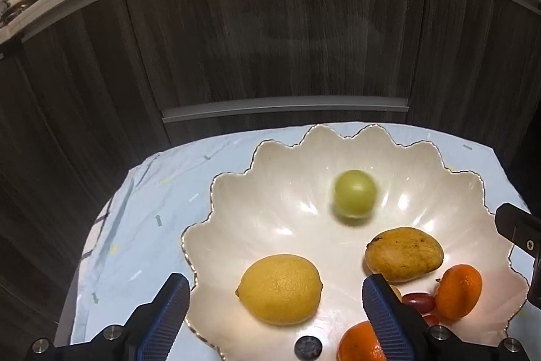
Relative to the photo, should the white scalloped bowl at (275,208) be pushed down or up so it arrives at the small dark round fruit at (307,348)? -> down
For the white scalloped bowl at (275,208) to reach the lemon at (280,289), which vertical direction in the image does it need to move? -> down
Is the lemon supposed to come closer to the camera or go farther from the camera to get to the white scalloped bowl at (275,208)? -> farther
Is the lemon more than 0.1m wide? True or false? -> false
